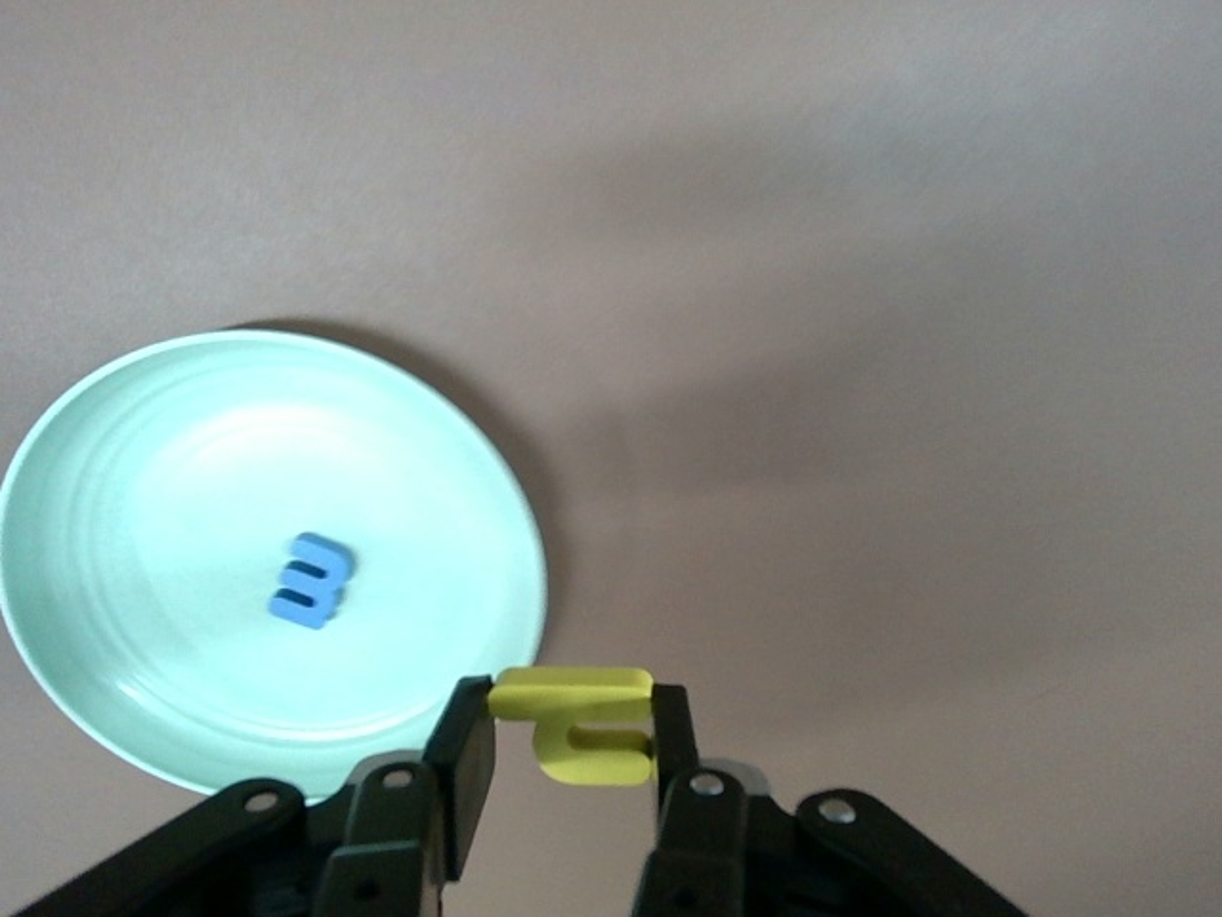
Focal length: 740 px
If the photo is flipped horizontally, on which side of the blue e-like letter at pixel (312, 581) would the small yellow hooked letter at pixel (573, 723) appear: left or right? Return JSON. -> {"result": "left"}
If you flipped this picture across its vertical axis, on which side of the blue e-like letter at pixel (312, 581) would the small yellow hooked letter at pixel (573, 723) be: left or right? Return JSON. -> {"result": "left"}
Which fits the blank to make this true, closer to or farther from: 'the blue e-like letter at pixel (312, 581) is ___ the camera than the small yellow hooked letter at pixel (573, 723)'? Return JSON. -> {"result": "farther from"}
